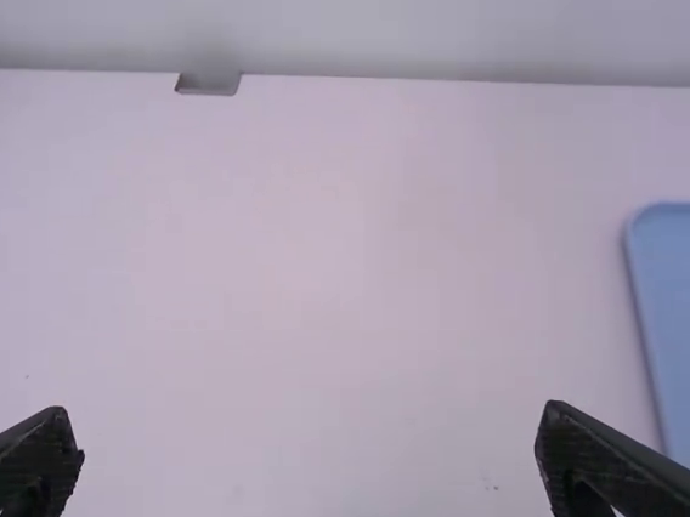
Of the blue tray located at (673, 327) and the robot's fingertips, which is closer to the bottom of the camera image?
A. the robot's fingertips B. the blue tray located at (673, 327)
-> A
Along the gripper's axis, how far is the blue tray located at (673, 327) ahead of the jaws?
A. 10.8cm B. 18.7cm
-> B
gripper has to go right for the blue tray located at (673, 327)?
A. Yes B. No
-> A
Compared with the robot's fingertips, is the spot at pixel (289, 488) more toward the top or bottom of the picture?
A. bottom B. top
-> A
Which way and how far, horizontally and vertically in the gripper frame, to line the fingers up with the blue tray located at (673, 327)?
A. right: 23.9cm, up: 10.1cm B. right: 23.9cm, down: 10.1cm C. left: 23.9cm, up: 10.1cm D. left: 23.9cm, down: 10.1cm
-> B
